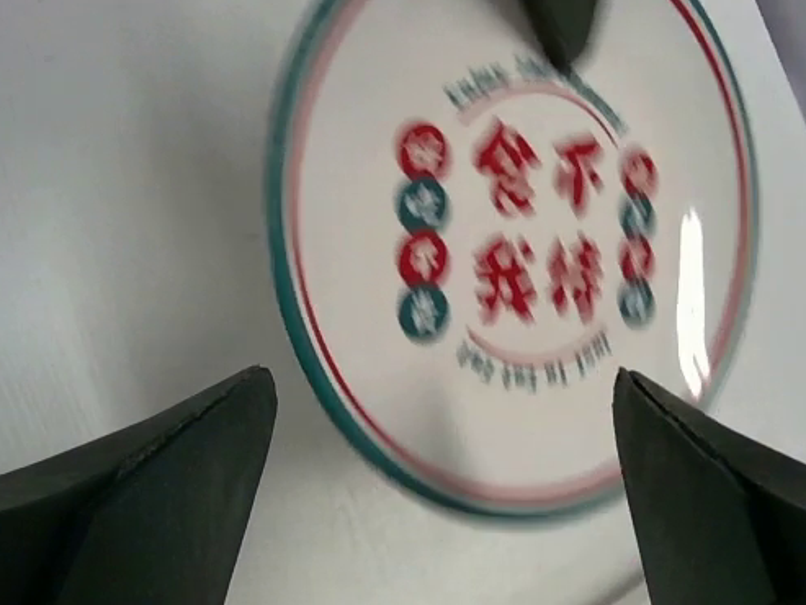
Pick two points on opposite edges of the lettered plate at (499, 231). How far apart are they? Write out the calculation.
Actual size: about 15.7 cm
Edge pixels: (489, 514), (524, 26)
Size in pixels = sqrt((524 - 489)^2 + (514 - 26)^2) = 489 px
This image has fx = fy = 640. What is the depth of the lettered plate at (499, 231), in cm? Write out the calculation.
Distance = focal length * actual size / size in pixels = 640 * 15.7 / 489 = 20.5 cm
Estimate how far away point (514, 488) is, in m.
0.205
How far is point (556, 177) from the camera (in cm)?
22.3
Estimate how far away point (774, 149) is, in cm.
55.2
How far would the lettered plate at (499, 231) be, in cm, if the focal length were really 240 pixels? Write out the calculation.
Distance = focal length * actual size / size in pixels = 240 * 15.7 / 489 = 7.7 cm
